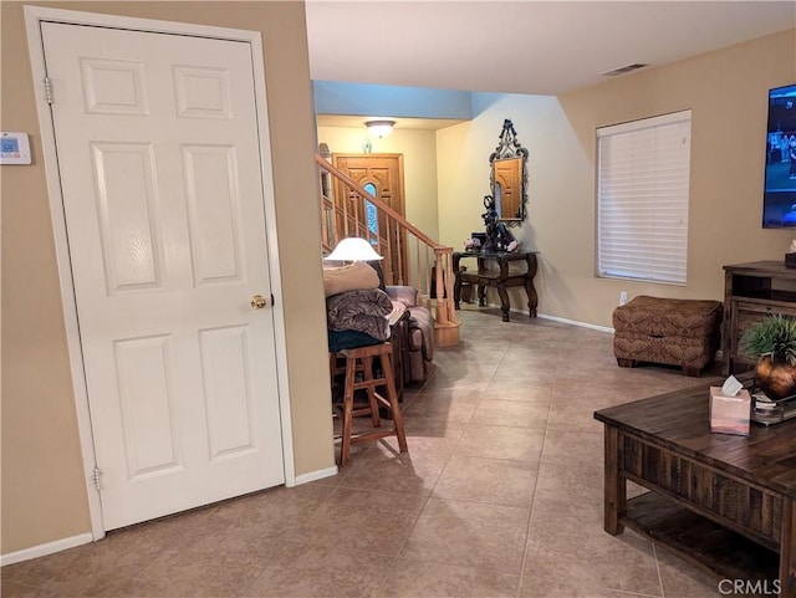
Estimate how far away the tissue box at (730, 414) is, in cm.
186.4
